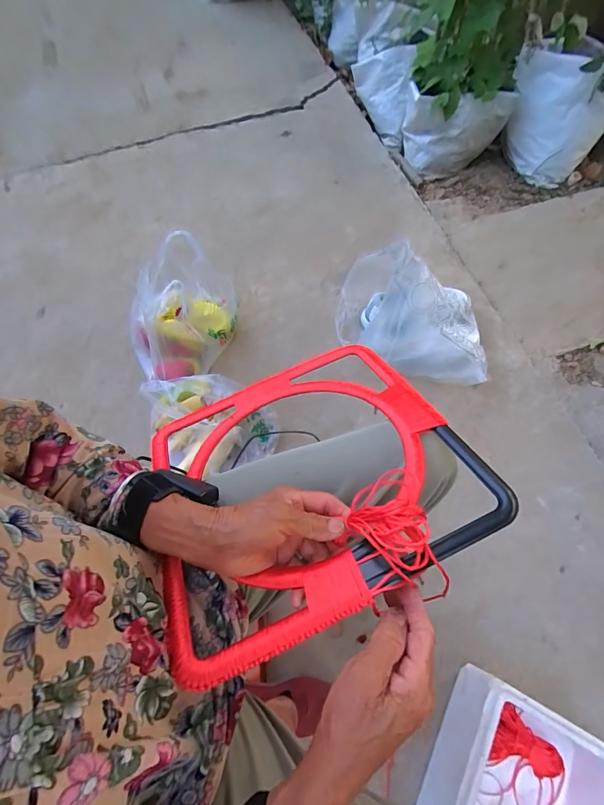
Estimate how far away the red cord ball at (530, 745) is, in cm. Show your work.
Edges: (490, 748), (564, 769)
Actual span ≈ 12.7 cm
Apparent span = sqrt((564 - 490)^2 + (769 - 748)^2) = 77 px
Focal length ≈ 380 px
Depth = focal length * actual span / apparent span = 380 * 12.7 / 77 = 62.7 cm
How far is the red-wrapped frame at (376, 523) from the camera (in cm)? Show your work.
Edges: (167, 640), (518, 500)
Actual span ≈ 42.9 cm
Apparent span = sqrt((518 - 167)^2 + (640 - 500)^2) = 378 px
Depth = focal length * actual span / apparent span = 380 * 42.9 / 378 = 43.1 cm
